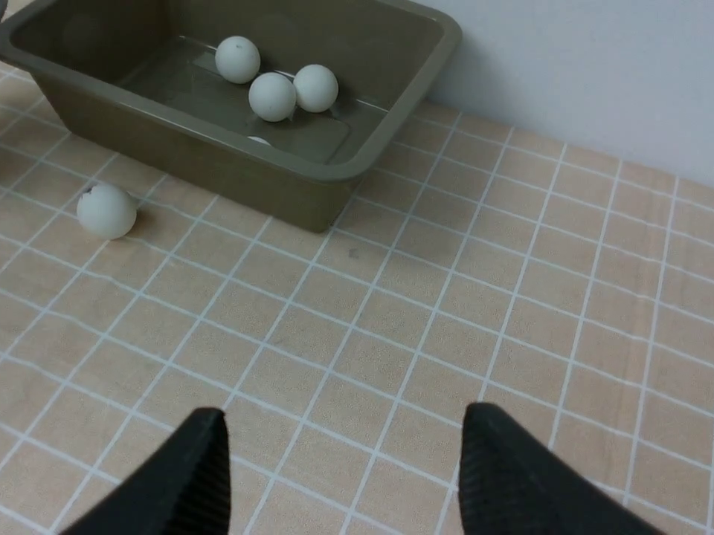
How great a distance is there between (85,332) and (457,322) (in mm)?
254

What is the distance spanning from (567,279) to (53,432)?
37.1cm

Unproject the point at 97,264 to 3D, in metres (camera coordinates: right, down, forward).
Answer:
(-0.188, -0.002, 0.483)

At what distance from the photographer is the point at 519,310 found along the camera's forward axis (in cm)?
49.2

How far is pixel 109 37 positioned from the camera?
0.58 metres

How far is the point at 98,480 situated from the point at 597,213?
1.394 feet

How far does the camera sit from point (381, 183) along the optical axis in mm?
565

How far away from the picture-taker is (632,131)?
59.3 centimetres

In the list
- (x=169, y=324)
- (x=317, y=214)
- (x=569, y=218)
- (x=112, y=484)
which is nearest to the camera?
(x=112, y=484)

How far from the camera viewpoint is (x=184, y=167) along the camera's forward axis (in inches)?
20.56

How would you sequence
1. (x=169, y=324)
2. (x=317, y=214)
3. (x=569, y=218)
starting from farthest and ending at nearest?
(x=569, y=218)
(x=317, y=214)
(x=169, y=324)

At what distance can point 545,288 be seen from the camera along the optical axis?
507 millimetres

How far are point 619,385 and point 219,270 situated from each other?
28.8cm

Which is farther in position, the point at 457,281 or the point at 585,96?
the point at 585,96

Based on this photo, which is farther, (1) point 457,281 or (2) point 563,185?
(2) point 563,185

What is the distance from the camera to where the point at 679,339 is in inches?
19.20

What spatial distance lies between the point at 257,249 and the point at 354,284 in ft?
0.26

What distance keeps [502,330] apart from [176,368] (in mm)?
225

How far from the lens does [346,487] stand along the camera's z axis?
394 millimetres

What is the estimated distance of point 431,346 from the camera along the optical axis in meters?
0.46

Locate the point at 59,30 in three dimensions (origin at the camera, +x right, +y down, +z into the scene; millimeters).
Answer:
(-237, -188, 532)

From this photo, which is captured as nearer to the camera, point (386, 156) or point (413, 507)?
point (413, 507)

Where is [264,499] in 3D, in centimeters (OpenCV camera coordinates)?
(-5.3, 13.4, 38.4)
